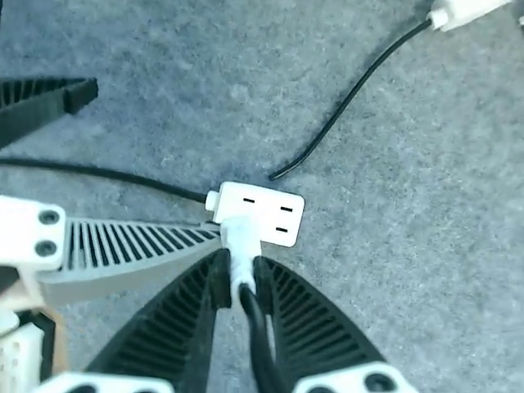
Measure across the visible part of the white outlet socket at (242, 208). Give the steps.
Physical span ≈ 5.9 cm
Endpoints: (205, 200), (299, 222)
Apparent span = √((299 - 205)² + (222 - 200)²) = 97 px
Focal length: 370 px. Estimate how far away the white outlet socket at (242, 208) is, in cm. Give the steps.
Distance from the camera = focal length × physical span / apparent span = 370 × 5.9 / 97 = 22.5 cm
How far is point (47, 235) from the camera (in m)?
0.12
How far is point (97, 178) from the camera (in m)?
0.24
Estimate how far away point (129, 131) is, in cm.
23.9
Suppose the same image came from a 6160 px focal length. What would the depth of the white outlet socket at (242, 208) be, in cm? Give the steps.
Distance from the camera = focal length × physical span / apparent span = 6160 × 5.9 / 97 = 374.7 cm
